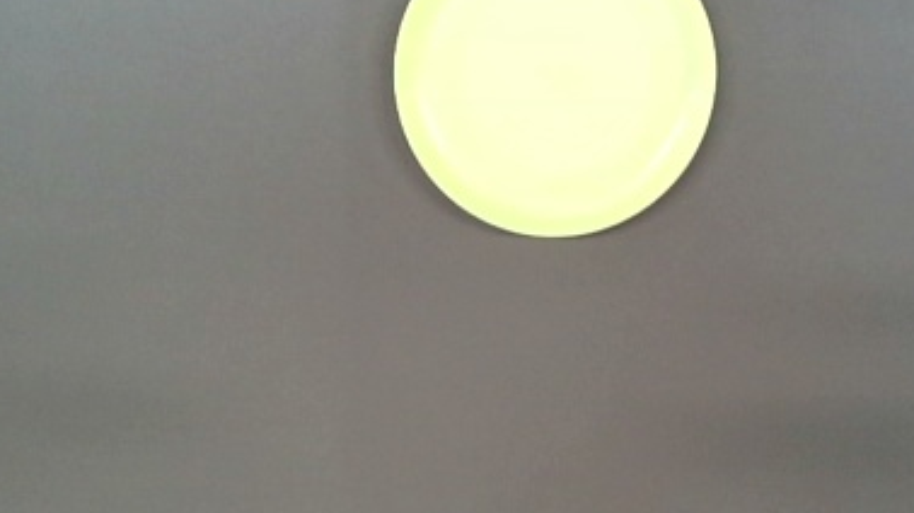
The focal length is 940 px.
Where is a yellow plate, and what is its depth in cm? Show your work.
Location: (554, 39)
Edge pixels: (395, 72), (714, 72)
Apparent span = 714 - 395 = 319 px
True span ≈ 18.4 cm
Depth = focal length × true span / apparent span = 940 × 18.4 / 319 = 54.2 cm
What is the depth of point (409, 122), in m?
0.546
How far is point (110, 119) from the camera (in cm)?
56.2
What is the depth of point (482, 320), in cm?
58.5
